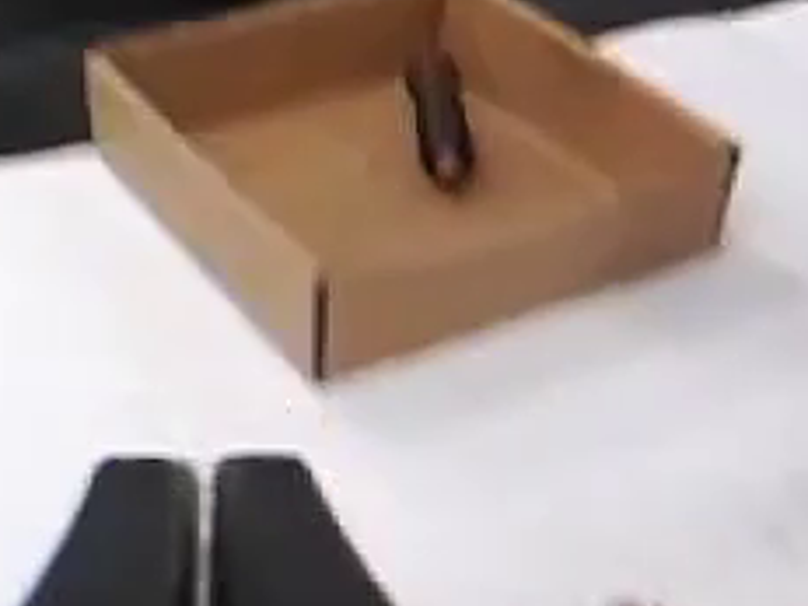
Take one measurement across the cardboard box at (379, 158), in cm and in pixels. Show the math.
Real size ≈ 16.2 cm
Edges: (167, 226), (634, 77)
Size in pixels = √((634 - 167)² + (226 - 77)²) = 490 px
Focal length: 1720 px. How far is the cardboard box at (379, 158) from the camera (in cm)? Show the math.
Distance from the camera = focal length · real size / size in pixels = 1720 · 16.2 / 490 = 56.9 cm
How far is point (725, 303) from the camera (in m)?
0.523
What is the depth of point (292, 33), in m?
0.617
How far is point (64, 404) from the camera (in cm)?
47.9
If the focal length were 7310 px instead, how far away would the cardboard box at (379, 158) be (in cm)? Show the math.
Distance from the camera = focal length · real size / size in pixels = 7310 · 16.2 / 490 = 241.7 cm
